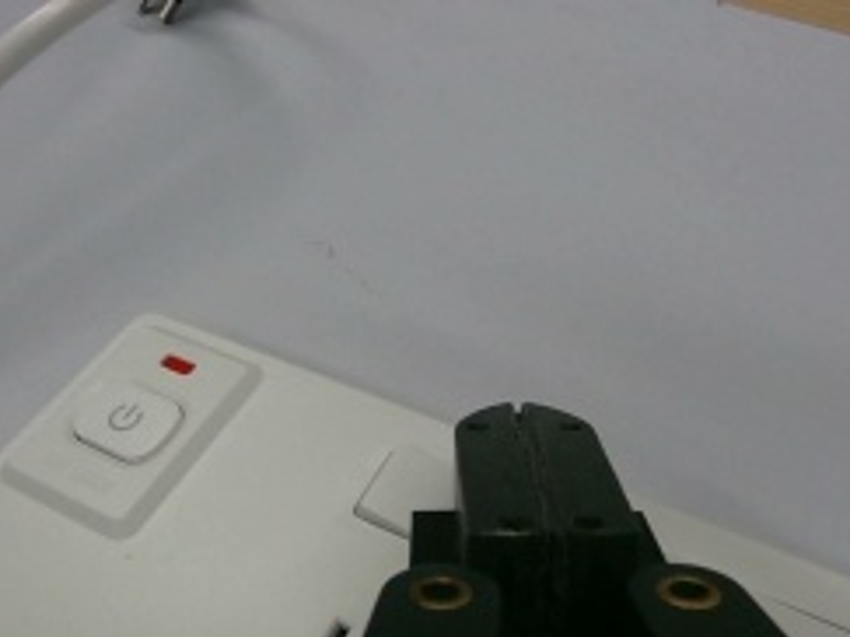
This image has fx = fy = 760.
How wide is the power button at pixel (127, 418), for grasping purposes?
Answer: 1.3 cm
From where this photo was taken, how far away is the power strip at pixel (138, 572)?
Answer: 11.3 cm
